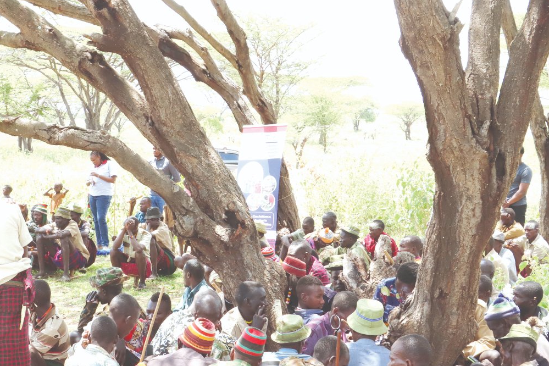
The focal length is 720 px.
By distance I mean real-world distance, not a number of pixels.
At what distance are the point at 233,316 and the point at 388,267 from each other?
2108 mm

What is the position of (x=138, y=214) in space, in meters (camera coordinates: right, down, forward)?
(-2.09, 0.47, 10.87)

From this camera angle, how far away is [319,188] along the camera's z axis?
498 inches

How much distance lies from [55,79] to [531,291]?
925 inches

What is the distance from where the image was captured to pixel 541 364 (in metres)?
4.38

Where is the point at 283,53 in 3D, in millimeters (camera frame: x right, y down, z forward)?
(321, -4936, 27975)

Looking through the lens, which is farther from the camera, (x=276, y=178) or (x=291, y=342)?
(x=276, y=178)

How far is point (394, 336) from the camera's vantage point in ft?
16.1

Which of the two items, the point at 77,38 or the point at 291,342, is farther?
the point at 77,38

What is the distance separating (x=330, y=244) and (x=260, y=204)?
2.97 feet

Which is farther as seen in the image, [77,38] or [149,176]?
[77,38]

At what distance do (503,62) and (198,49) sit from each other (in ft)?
58.9

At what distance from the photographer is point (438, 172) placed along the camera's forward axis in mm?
4452

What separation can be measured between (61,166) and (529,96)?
25.0 metres

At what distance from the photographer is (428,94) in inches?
167

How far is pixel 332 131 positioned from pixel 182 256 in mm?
30657

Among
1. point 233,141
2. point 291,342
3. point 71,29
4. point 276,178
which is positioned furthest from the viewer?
point 233,141

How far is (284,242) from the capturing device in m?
7.83

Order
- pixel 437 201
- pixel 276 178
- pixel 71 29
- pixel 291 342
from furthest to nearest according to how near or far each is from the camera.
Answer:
pixel 71 29
pixel 276 178
pixel 437 201
pixel 291 342

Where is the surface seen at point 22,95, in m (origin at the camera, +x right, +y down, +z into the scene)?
(-5.08, -1.78, 14.21)

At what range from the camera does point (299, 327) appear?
3.88 meters

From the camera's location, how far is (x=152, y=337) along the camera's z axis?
18.7ft

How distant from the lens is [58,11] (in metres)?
6.38
